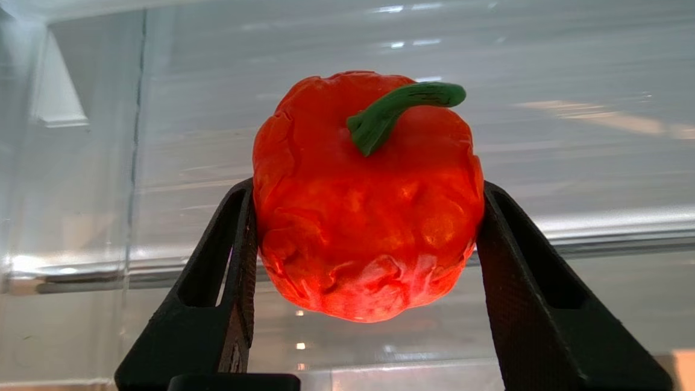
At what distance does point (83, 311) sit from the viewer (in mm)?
245

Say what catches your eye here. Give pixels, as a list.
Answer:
- fruit (366,207)
- curled green stem (399,108)

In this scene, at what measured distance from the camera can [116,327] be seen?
240 millimetres

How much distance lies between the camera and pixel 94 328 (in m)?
0.241

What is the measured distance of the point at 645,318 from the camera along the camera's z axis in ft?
0.729

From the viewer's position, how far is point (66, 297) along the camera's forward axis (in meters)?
0.247

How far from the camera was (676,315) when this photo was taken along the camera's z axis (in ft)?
0.729
